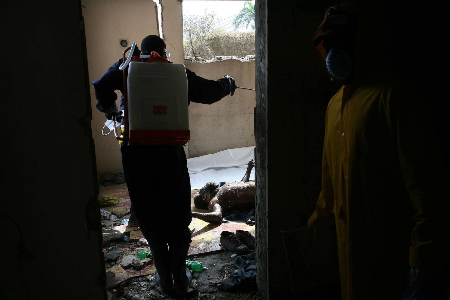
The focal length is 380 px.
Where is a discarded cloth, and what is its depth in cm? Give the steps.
Location: (241, 274)
Edges: (229, 291), (255, 253)
Size in the image = √((255 - 229)² + (291 - 253)²) = 46 px
Real size ≈ 34.3 cm
Depth = focal length · real size / size in the image = 380 · 34.3 / 46 = 283.3 cm
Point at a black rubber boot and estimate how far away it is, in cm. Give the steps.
Location: (180, 268)
Edges: (178, 244), (181, 295)
Size in the image = √((181 - 178)² + (295 - 244)²) = 51 px
Real size ≈ 37.0 cm
Depth = focal length · real size / size in the image = 380 · 37.0 / 51 = 275.7 cm
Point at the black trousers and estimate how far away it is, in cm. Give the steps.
Location: (159, 190)
Edges: (146, 144), (173, 243)
Size in the image = √((173 - 146)² + (243 - 144)²) = 103 px
Real size ≈ 68.6 cm
Depth = focal length · real size / size in the image = 380 · 68.6 / 103 = 253.1 cm
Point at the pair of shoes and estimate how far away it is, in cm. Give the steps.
Location: (237, 242)
Edges: (220, 238), (254, 245)
Size in the image = √((254 - 220)² + (245 - 238)²) = 35 px
Real size ≈ 30.8 cm
Depth = focal length · real size / size in the image = 380 · 30.8 / 35 = 334.4 cm
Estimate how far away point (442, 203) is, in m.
1.565
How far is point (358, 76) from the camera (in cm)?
179.5
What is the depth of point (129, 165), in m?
2.529
